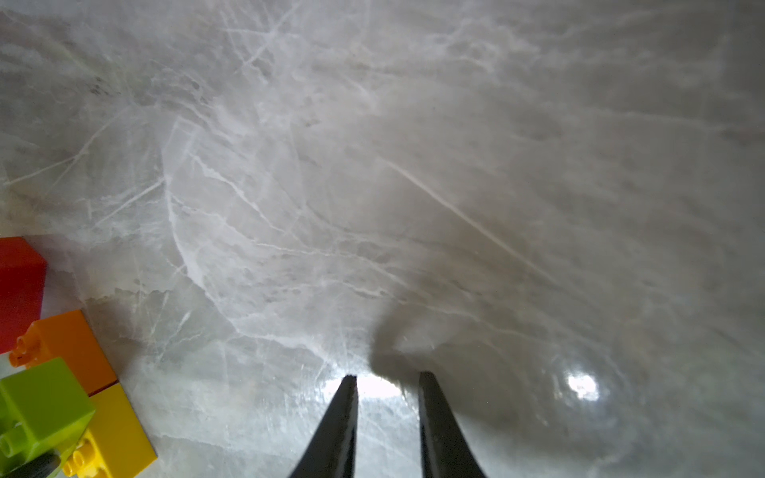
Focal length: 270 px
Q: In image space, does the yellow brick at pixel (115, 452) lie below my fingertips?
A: Yes.
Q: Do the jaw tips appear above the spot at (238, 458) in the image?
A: Yes.
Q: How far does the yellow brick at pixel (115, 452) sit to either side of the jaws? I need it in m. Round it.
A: Left 0.14m.
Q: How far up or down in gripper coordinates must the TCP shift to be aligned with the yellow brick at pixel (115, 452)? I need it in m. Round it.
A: Down 0.07m.
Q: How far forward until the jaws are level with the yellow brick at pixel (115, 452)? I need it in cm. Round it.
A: 2cm.
